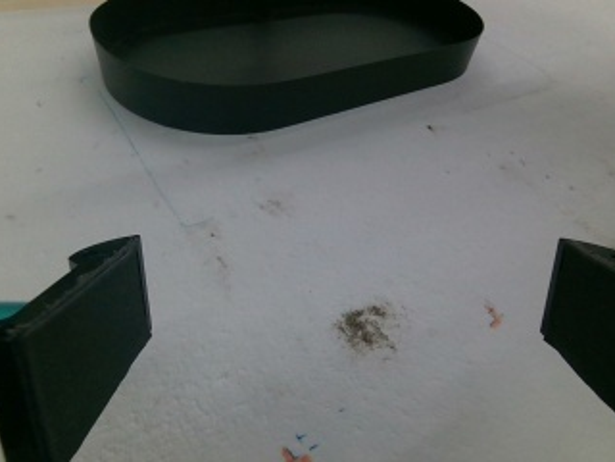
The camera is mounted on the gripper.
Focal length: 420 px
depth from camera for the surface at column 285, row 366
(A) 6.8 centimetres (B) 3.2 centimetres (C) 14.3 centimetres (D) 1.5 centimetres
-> (C) 14.3 centimetres
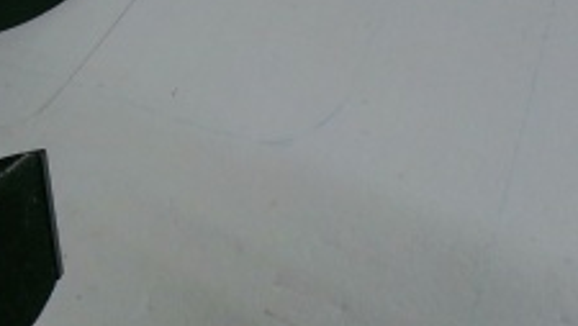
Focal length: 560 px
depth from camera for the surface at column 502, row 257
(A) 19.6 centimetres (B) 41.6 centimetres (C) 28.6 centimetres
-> (A) 19.6 centimetres
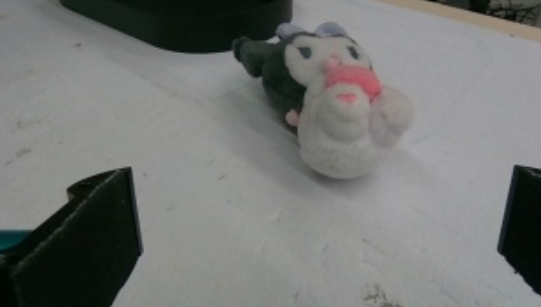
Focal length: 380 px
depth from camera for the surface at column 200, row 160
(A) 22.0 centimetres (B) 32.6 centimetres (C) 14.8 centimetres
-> (A) 22.0 centimetres
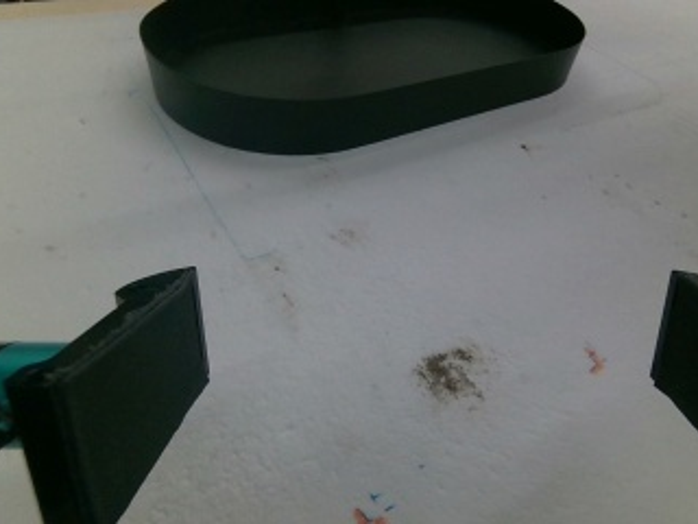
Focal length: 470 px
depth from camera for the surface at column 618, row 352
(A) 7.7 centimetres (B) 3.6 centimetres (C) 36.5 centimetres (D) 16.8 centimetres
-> (D) 16.8 centimetres
